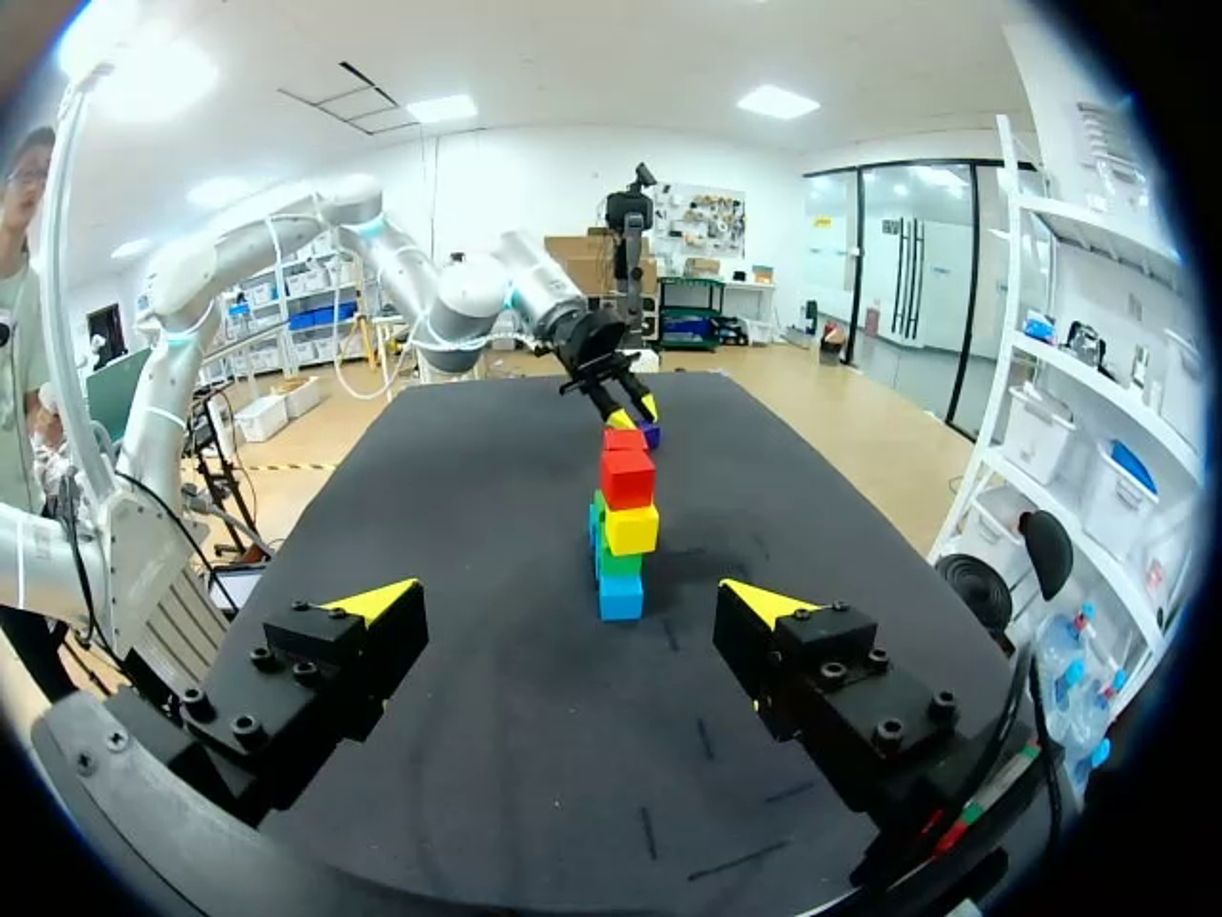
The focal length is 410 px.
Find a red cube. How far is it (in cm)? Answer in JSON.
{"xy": [631, 476], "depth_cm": 25.6}
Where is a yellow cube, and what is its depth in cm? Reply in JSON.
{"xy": [631, 530], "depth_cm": 26.2}
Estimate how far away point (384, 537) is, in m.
0.365
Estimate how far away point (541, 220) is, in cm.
378.4
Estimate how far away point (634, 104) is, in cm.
289.0
